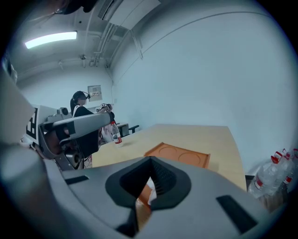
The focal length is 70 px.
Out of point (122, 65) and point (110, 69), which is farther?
point (110, 69)

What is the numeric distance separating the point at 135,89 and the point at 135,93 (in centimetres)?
9.6

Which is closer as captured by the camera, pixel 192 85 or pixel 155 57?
pixel 192 85

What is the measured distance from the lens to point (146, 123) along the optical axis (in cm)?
153.1

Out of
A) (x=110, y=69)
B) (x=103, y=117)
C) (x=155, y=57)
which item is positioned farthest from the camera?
(x=110, y=69)

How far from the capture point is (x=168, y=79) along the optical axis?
3.061 feet

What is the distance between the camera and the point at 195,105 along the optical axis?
2.541 feet

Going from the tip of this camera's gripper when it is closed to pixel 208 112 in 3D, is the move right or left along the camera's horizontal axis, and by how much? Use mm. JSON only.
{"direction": "right", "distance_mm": 689}

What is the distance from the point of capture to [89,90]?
1.896m

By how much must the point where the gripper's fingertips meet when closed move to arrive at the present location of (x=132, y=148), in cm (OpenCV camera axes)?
(-13.3, 17.2, 43.3)

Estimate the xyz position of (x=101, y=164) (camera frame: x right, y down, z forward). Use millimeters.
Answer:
(-315, 286, 365)

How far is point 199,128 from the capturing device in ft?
2.259

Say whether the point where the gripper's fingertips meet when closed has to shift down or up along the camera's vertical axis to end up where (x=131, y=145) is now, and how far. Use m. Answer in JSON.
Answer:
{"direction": "down", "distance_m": 0.167}

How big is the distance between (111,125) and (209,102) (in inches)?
41.06

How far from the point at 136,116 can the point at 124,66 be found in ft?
4.714

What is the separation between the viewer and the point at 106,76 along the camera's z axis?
87.22 inches

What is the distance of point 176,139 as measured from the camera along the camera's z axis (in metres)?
0.558

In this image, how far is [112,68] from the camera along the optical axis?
7.178 feet

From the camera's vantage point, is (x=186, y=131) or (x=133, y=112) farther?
(x=133, y=112)

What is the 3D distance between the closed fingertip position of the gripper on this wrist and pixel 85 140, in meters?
0.121

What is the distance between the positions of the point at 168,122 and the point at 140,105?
2.430 feet

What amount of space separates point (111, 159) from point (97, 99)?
2.554 meters

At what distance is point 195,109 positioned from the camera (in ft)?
2.572

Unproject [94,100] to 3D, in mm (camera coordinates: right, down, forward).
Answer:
(-1933, -711, 2054)

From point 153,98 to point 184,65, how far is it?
716 millimetres

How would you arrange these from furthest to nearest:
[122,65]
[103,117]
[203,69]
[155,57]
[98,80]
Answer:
[98,80] → [122,65] → [155,57] → [203,69] → [103,117]

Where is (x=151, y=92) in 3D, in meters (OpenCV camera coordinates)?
(0.023, -0.495, 1.230)
